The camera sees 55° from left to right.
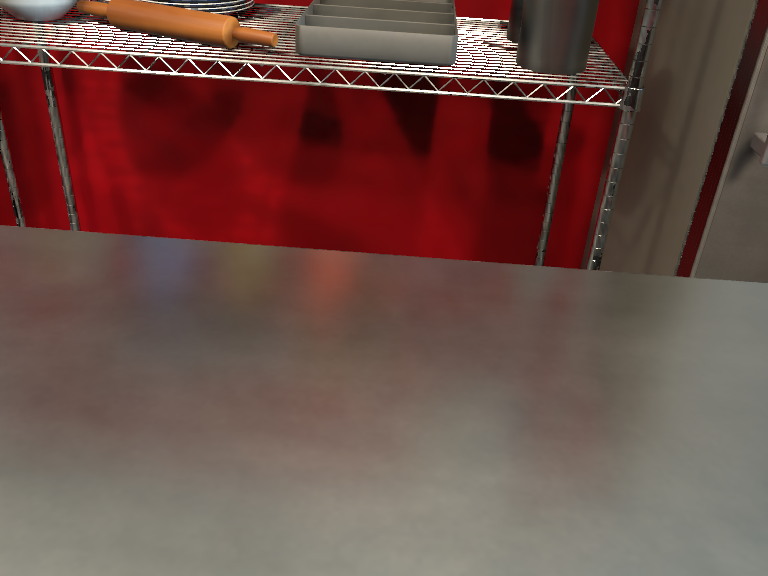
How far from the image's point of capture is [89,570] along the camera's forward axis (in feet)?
0.808

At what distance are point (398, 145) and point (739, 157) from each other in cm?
88.3

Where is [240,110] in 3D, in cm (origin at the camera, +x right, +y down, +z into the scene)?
(-34.9, -43.1, 178.7)

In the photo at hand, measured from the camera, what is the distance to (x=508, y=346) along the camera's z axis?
0.371 m

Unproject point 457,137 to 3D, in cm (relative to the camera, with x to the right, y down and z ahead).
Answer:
(17.9, -36.6, 179.0)

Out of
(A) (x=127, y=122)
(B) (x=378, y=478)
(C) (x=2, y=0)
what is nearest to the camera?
(B) (x=378, y=478)

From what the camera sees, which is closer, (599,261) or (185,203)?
(599,261)

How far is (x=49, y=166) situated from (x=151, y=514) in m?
1.845

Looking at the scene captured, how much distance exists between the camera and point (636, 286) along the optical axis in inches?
16.90

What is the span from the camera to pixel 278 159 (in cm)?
184.7

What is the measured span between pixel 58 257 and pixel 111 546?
0.717 feet

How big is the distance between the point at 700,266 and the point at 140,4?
1.045 metres

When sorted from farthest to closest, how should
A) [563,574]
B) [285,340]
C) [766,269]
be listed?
[766,269] → [285,340] → [563,574]

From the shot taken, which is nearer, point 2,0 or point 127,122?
point 2,0

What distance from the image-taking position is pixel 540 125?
176.3 cm

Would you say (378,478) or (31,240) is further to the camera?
(31,240)

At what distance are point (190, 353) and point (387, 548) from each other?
0.472 ft

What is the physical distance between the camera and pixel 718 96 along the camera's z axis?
1.146 m

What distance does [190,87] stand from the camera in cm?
176.5

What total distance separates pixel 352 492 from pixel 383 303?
5.37 inches

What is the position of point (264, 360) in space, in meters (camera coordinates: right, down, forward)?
(-0.057, 0.034, 0.350)

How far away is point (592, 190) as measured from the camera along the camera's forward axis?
1841 millimetres

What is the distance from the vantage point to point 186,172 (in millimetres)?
1880
